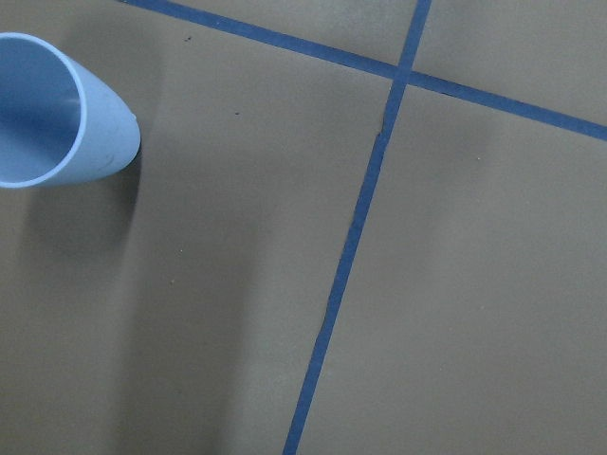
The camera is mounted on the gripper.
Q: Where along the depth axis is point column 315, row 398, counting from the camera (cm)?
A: That's 34.0 centimetres.
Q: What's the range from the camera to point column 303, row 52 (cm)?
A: Its depth is about 32.1 centimetres.
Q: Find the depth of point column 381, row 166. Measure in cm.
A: Somewhere near 32.7 centimetres.
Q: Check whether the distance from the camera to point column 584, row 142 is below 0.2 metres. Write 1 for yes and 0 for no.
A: 0
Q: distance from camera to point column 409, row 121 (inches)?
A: About 12.8 inches from the camera.
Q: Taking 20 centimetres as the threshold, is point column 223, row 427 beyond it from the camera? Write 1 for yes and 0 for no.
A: 1
